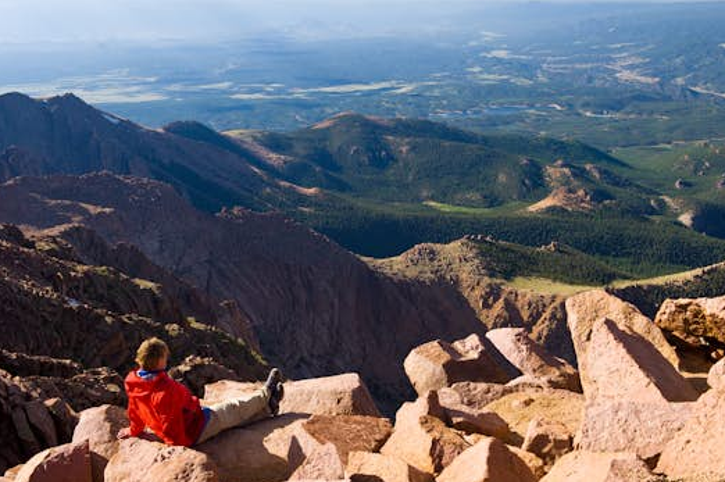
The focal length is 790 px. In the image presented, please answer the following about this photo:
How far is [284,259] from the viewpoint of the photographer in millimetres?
79525

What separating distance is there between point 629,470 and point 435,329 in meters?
66.2

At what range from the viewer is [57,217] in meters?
76.9

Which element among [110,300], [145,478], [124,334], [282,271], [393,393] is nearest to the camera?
[145,478]

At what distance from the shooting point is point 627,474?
29.5 feet

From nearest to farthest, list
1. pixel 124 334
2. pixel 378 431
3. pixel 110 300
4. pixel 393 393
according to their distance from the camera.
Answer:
pixel 378 431 → pixel 124 334 → pixel 110 300 → pixel 393 393

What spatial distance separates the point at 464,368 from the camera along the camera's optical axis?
21.3 meters

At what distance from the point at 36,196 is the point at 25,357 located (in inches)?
2389

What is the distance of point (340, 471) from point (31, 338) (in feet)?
76.3

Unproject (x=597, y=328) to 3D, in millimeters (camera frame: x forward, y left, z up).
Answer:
(14569, -4368, -1624)

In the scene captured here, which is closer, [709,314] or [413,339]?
[709,314]

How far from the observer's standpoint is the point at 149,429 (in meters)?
12.5

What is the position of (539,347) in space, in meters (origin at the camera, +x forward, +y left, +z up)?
(25.49, -5.74, -3.47)

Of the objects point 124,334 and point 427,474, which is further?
point 124,334

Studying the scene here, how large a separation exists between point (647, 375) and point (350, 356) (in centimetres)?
5663

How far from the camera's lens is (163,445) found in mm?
11567

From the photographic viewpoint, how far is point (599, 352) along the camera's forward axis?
14097mm

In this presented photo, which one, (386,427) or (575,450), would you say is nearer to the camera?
(575,450)

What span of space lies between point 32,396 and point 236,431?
906cm

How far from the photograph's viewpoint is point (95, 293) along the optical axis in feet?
131

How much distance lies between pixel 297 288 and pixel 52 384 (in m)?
54.2

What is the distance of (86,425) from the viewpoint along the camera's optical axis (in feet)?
47.6

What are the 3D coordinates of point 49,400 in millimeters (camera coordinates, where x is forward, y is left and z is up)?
(19543, 7746, -3951)
